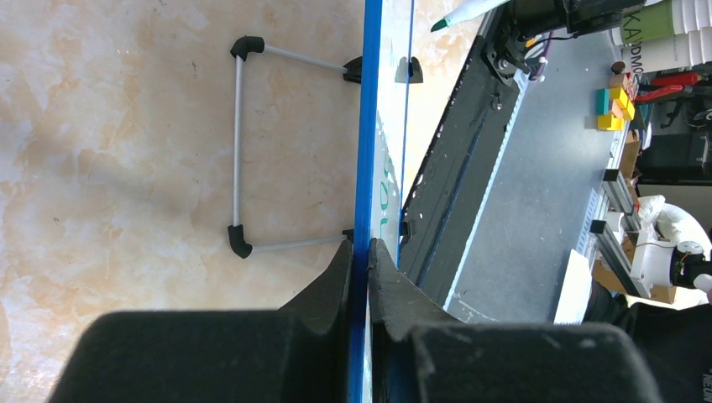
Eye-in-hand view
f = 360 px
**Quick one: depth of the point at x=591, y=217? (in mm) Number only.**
744

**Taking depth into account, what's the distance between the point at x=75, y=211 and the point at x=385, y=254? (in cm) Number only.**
18.7

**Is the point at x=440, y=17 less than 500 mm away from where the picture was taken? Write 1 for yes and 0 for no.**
1

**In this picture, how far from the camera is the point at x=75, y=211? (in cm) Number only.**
20.3

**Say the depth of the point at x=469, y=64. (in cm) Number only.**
43.6

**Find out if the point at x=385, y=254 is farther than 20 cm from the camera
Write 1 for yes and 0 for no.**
0

